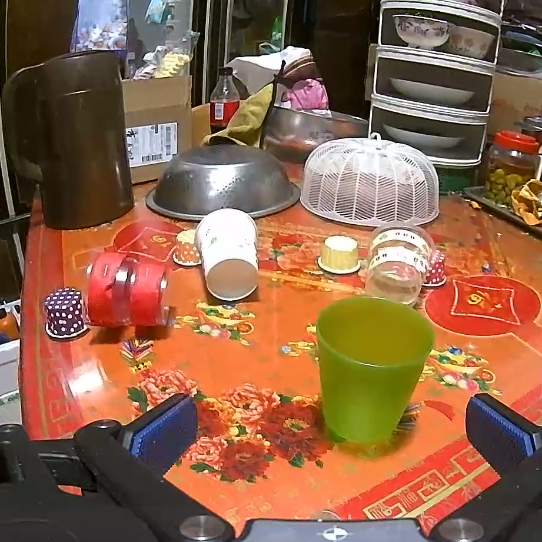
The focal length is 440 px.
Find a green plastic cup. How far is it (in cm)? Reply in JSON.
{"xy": [370, 369], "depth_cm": 24.1}
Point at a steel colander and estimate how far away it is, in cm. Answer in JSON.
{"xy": [225, 180], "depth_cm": 61.7}
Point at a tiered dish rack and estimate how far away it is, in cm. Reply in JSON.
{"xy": [440, 34], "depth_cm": 63.8}
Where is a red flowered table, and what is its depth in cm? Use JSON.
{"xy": [496, 351], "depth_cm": 39.7}
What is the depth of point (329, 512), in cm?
24.6
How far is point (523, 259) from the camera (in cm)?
57.7
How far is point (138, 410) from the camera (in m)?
0.299
